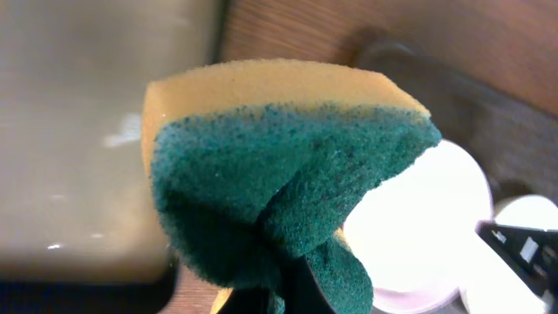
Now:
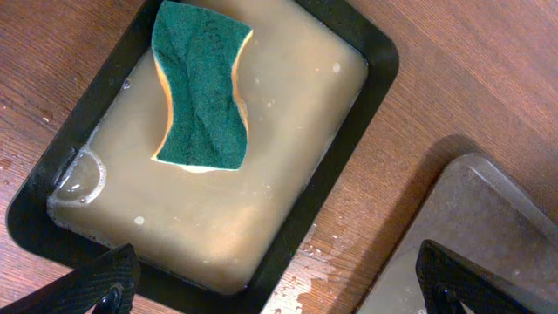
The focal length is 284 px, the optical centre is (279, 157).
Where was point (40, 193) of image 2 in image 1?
out of view
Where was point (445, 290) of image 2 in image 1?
on the gripper
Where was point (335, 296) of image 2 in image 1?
hidden
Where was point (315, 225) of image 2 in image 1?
hidden
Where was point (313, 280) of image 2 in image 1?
hidden
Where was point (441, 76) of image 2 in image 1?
out of view
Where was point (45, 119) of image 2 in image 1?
out of view
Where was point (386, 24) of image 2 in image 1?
out of view
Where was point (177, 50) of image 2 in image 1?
out of view
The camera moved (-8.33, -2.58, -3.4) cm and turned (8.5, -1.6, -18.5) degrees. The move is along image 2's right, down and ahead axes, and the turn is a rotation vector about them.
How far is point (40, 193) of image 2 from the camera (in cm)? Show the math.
Same point in image 1: out of view, so can't triangulate
Depth by eye ≈ 19.3 cm
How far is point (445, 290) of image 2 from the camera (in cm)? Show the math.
Same point in image 1: it moves with the camera, so can't triangulate
Depth by eye ≈ 8.0 cm
